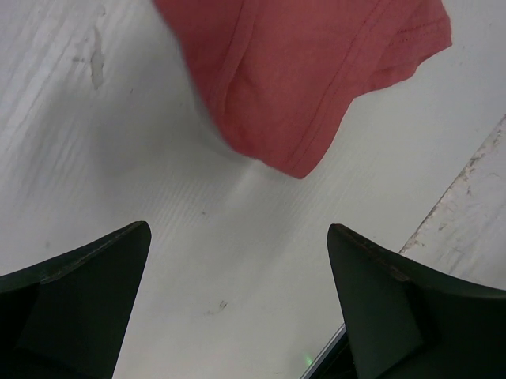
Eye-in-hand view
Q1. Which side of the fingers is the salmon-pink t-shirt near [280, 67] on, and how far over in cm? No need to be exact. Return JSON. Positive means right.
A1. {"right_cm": 2}

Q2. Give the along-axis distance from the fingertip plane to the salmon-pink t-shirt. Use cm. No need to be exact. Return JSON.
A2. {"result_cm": 9}

